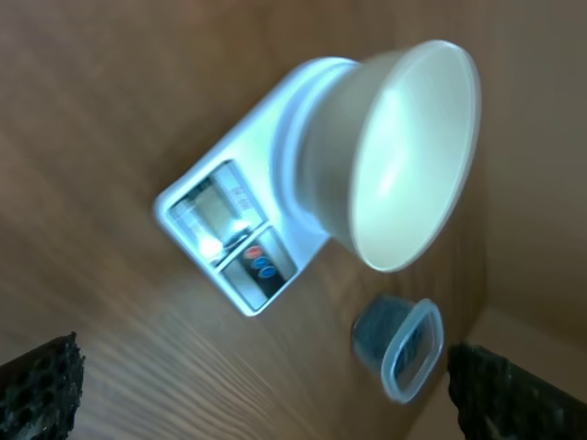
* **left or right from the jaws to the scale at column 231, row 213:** left
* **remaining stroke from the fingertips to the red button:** 21cm
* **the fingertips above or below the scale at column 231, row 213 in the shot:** below
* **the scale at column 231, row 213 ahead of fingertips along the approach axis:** 19cm
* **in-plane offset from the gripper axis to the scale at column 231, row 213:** 3cm left, 5cm down
